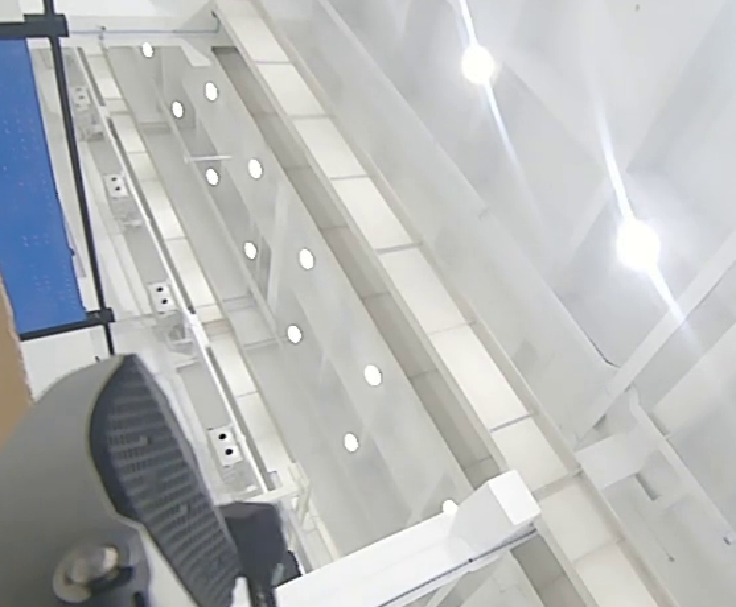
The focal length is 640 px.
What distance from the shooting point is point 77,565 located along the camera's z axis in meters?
0.080

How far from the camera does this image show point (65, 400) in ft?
0.315

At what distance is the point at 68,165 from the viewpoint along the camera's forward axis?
2540 millimetres

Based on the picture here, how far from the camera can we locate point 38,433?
0.301 ft

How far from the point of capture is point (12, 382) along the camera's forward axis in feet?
0.827

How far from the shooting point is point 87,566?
79 millimetres

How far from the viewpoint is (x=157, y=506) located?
3.74 inches

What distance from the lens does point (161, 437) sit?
0.105m
